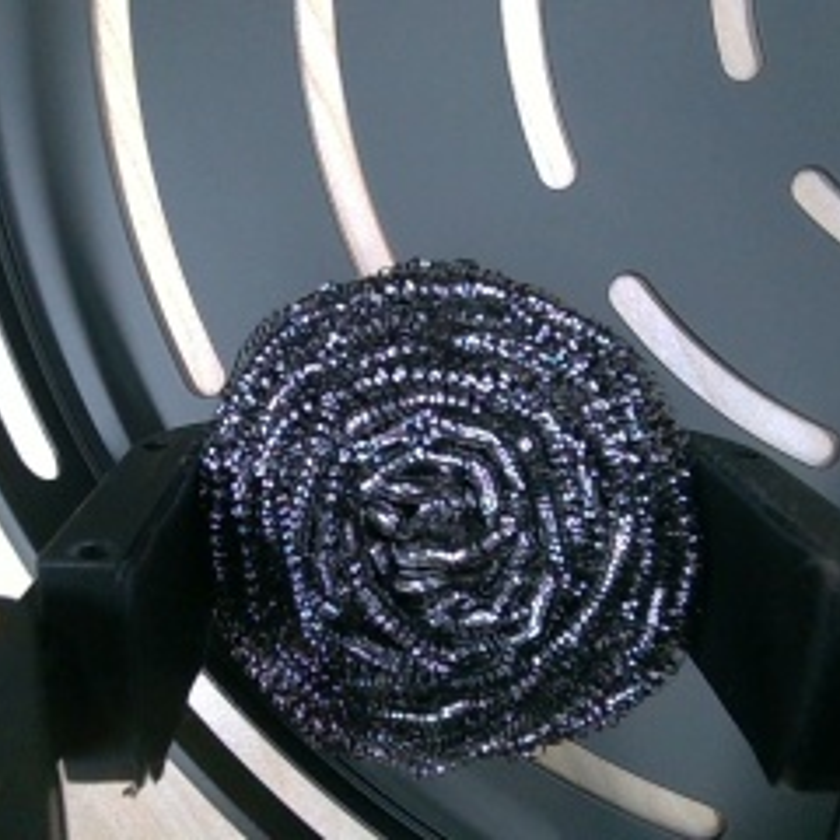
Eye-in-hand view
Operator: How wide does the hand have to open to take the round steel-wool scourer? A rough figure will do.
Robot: 5 centimeters
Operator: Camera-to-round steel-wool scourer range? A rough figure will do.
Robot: 8 centimeters
